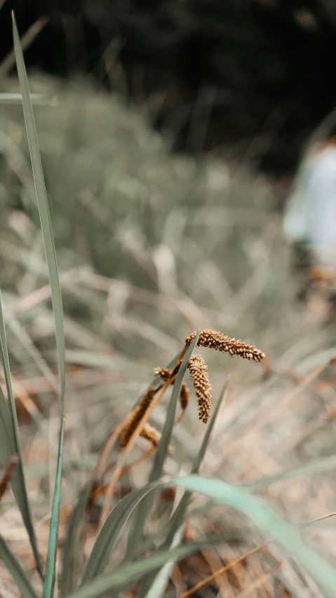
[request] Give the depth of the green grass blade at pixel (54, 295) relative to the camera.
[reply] approximately 31.4 centimetres
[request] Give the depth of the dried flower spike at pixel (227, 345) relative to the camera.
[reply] approximately 29.0 centimetres
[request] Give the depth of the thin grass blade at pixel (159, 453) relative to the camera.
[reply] approximately 33.8 centimetres
